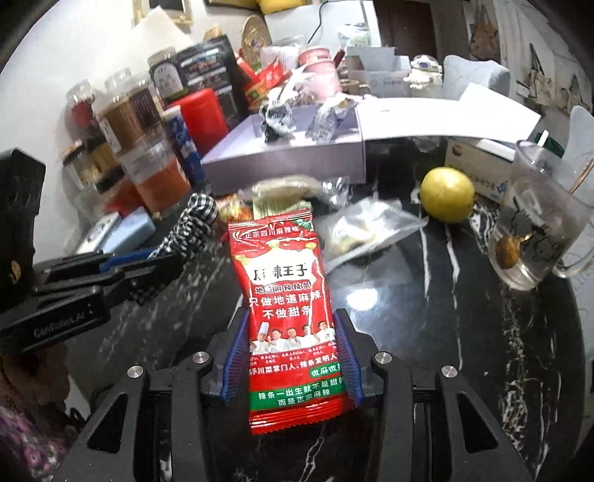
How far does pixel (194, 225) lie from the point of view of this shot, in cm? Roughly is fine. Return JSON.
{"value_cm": 15}
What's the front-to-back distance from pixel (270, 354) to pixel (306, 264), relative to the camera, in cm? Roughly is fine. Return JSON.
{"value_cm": 3}
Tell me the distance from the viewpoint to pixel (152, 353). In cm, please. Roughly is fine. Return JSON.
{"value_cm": 17}
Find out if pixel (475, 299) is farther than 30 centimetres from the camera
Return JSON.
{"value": false}
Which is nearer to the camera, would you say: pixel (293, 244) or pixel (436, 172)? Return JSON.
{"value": "pixel (293, 244)"}
